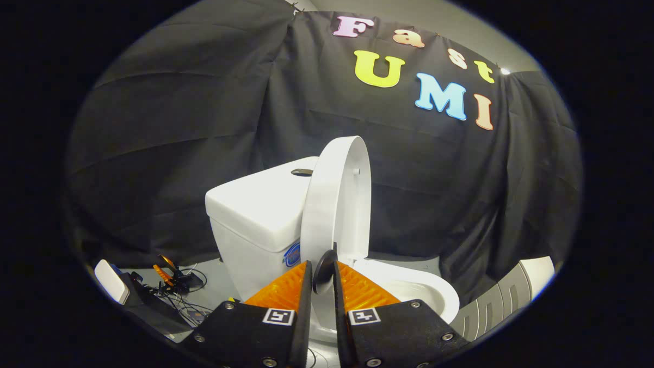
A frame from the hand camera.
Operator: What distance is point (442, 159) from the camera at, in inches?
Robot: approx. 35.8 in
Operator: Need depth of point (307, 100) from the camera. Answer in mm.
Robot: approx. 944 mm
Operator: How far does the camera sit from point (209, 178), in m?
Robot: approx. 0.783 m
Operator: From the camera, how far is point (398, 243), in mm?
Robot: approx. 1065 mm
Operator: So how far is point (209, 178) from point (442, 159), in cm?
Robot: approx. 131.4 cm
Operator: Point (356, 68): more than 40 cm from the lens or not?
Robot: yep
